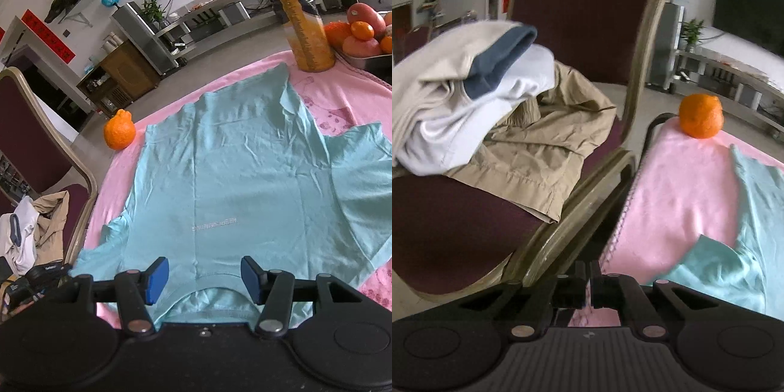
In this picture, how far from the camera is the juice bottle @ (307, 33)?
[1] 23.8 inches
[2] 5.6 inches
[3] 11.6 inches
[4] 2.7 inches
3
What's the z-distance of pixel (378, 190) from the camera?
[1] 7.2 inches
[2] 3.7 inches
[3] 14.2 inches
1
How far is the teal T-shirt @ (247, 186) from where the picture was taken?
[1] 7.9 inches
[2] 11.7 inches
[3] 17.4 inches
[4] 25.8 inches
2
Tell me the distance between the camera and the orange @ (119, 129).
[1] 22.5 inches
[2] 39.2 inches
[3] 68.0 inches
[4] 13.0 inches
1
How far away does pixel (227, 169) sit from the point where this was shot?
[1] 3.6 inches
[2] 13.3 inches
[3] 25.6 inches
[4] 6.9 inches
2
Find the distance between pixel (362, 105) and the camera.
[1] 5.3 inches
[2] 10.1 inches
2
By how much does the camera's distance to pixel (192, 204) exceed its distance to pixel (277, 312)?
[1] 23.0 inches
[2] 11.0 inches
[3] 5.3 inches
2
